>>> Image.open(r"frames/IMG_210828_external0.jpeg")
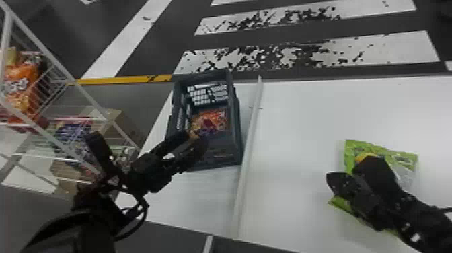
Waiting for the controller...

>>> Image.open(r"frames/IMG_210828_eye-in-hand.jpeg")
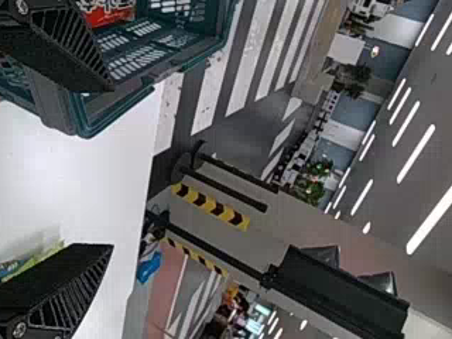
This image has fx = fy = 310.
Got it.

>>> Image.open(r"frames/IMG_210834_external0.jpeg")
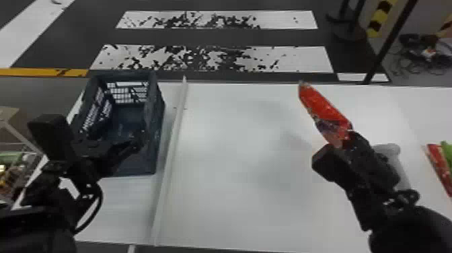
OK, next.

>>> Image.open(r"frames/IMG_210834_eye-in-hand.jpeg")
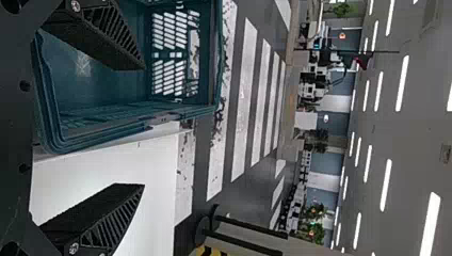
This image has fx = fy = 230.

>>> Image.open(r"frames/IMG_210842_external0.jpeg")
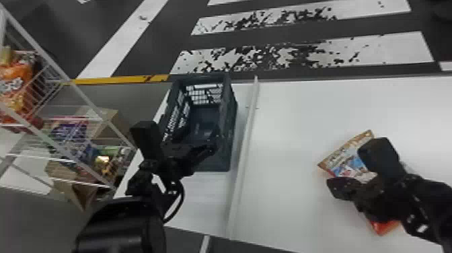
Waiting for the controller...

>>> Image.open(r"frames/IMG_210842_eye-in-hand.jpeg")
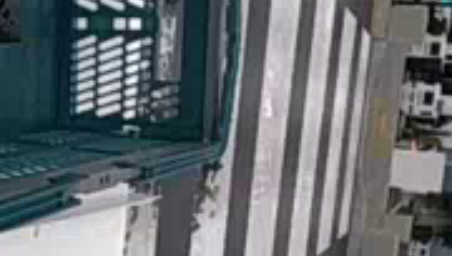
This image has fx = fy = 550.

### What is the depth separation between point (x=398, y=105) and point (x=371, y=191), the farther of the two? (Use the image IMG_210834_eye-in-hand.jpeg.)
about 1361 millimetres

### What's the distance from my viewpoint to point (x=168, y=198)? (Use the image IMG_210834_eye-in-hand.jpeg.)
about 587 millimetres

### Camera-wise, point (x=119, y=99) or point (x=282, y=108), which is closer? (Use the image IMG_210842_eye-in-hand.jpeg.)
point (x=119, y=99)

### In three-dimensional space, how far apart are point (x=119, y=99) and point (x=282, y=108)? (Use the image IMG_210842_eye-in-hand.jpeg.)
about 3122 millimetres

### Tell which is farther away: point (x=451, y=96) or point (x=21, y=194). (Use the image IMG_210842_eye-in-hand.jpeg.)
point (x=451, y=96)

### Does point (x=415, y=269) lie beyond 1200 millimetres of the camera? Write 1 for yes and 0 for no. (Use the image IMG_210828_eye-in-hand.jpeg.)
1

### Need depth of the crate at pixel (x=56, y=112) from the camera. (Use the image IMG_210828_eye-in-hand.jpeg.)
about 268 millimetres

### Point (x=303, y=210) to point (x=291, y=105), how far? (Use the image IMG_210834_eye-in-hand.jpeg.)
about 5843 millimetres

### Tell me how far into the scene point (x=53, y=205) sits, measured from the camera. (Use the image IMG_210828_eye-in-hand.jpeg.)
about 516 millimetres

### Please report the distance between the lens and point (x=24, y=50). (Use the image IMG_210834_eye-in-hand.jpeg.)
about 133 millimetres

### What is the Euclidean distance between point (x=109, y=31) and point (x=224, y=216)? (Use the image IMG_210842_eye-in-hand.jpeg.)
about 2446 millimetres

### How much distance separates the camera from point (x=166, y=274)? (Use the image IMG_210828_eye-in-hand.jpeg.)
about 3981 millimetres

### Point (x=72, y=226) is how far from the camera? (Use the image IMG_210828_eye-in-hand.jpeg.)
about 586 millimetres

